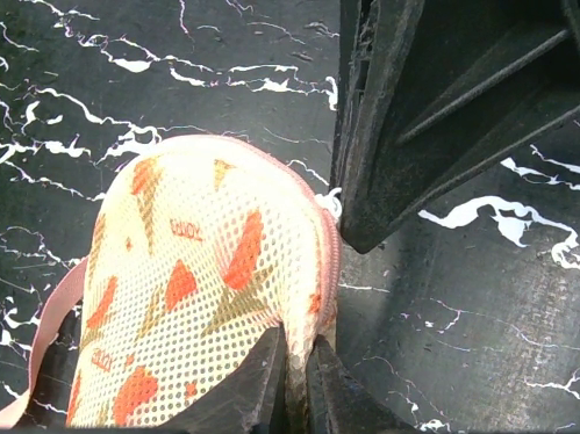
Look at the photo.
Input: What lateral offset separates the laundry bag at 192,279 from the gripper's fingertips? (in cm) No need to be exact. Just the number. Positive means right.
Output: -4
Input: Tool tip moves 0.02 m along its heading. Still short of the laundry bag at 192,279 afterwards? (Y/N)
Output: Y
